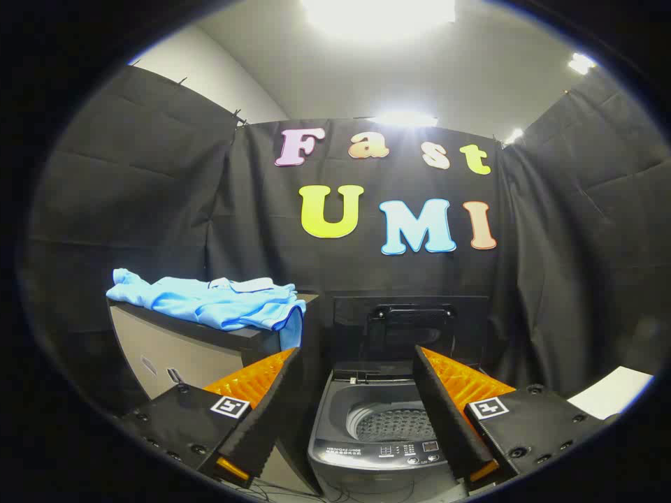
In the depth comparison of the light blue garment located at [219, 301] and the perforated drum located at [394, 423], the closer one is the light blue garment.
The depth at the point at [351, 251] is 106.8 cm.
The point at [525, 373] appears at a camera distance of 63.2 cm.
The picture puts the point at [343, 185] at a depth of 115.5 cm.
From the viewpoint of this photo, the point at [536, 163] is 84.6 cm away.
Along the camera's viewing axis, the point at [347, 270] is 104.9 cm out.
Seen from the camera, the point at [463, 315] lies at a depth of 42.7 cm.
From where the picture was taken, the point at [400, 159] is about 114.0 cm away.
